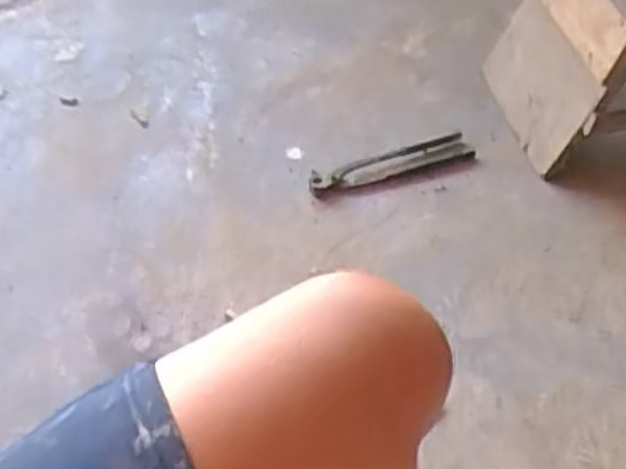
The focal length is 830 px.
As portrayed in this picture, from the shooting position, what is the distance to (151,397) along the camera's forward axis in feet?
1.42

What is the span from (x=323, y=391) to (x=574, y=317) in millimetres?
547

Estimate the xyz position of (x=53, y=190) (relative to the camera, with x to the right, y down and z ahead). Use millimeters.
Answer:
(-338, -57, 1083)

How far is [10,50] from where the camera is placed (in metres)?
1.29

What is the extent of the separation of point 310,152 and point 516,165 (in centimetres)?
26.0

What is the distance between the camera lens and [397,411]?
0.42m

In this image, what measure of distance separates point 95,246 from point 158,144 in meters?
0.20

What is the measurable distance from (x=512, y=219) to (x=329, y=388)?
623 mm

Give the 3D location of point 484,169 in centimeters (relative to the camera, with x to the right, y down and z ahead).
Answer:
(21.8, -8.3, 105.2)

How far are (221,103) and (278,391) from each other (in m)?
0.82

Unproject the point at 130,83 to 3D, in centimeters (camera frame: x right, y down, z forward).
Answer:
(-27.4, -22.8, 124.4)

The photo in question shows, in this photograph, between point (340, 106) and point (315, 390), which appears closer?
point (315, 390)

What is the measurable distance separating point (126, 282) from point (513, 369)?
1.453 feet

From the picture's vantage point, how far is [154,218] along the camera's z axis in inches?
40.50

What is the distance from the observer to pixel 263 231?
101.6cm

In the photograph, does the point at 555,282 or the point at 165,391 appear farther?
the point at 555,282

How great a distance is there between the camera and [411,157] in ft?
3.47

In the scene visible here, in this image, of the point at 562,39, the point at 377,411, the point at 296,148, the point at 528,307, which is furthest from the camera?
the point at 296,148

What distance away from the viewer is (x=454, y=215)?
0.99m

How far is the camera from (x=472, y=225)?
0.98m

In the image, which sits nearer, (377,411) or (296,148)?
(377,411)

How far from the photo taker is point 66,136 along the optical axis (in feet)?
3.84

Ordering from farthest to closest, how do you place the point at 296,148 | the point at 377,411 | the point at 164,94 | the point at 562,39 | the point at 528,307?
1. the point at 164,94
2. the point at 296,148
3. the point at 562,39
4. the point at 528,307
5. the point at 377,411
